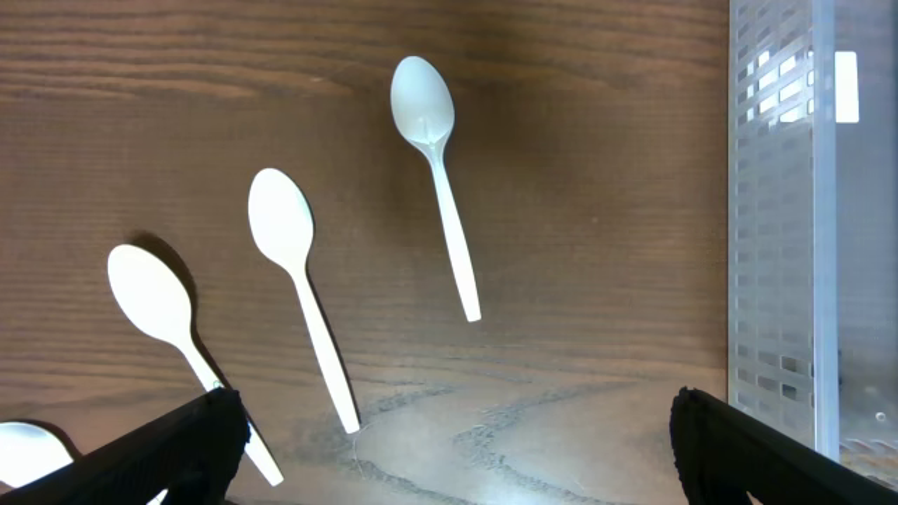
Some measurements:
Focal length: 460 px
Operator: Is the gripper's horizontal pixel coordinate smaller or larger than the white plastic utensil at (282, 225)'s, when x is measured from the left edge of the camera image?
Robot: Larger.
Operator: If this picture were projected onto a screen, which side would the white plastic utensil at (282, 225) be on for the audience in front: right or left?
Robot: Left.
